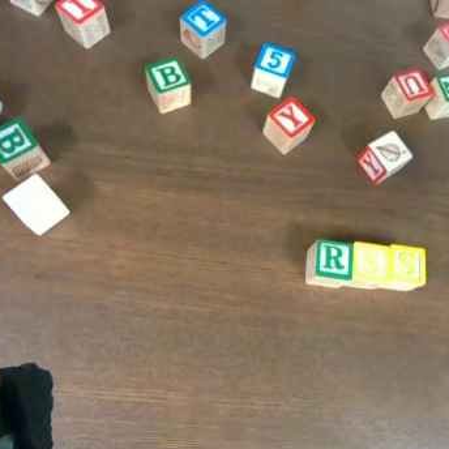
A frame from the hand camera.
L/R of the red-and-white cube at (289, 124) w.r.t. gripper ... Right.
L/R of the green-faced cube at (13, 144) w.r.t. gripper ... Left.
jaw tips to the green-faced cube at (13, 144) forward along the tool axis ... 247 mm.
the red-and-white cube at (289, 124) distance along gripper axis ... 296 mm.
